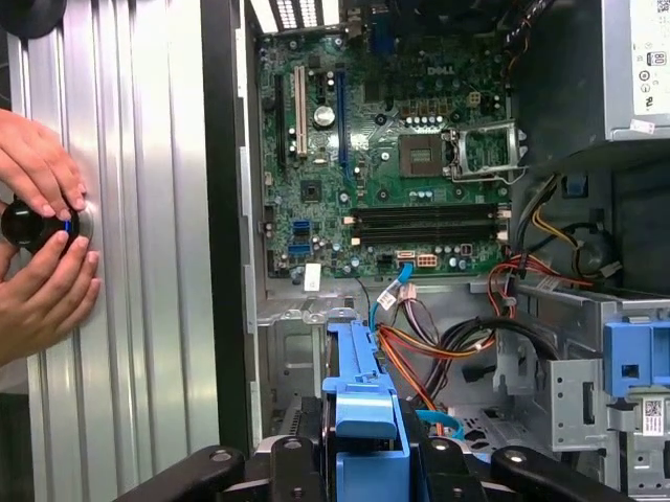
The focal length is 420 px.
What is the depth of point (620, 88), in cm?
26.5
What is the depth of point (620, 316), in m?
0.27
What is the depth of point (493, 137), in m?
0.41
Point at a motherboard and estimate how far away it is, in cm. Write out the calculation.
Position in the image: (363, 114)
Endpoints: (383, 38), (385, 273)
Size in pixels = √((385 - 383)² + (273 - 38)²) = 235 px
Physical size ≈ 23.3 cm
Depth = focal length · physical size / size in pixels = 420 · 23.3 / 235 = 41.6 cm
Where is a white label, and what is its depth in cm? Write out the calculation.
Position in the image: (652, 407)
Endpoints: (653, 398), (653, 435)
Size in pixels = 435 - 398 = 37 px
Physical size ≈ 2.5 cm
Depth = focal length · physical size / size in pixels = 420 · 2.5 / 37 = 28.4 cm
